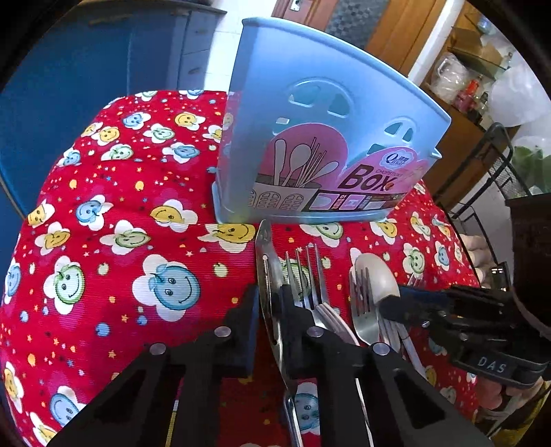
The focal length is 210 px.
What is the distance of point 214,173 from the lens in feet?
0.626

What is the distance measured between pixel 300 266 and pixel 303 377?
0.081 metres

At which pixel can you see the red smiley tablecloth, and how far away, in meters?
(103,275), 0.096 meters

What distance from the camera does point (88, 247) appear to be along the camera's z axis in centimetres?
10.5

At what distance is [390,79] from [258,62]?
65 millimetres

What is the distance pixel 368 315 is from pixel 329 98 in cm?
13.9

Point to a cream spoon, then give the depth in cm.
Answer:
(375, 275), 14.8 cm

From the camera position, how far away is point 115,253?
0.355 ft

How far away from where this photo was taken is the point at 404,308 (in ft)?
0.384

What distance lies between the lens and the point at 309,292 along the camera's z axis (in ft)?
0.434

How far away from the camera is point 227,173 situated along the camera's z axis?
0.123m

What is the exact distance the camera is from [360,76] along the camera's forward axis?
2.82 inches

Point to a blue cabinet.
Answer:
(86,86)

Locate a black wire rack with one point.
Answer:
(499, 165)

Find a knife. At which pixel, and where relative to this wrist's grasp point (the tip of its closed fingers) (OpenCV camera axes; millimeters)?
(267,268), offset (-2, -15, -7)

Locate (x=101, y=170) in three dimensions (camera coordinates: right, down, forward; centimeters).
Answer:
(-16.2, -6.2, 14.8)

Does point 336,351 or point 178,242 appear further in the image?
point 178,242

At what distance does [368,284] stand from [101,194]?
0.233 metres

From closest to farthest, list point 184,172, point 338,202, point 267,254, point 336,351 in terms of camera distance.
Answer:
1. point 336,351
2. point 267,254
3. point 338,202
4. point 184,172

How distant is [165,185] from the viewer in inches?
6.47

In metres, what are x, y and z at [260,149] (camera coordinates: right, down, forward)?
(-0.005, -0.044, 0.103)
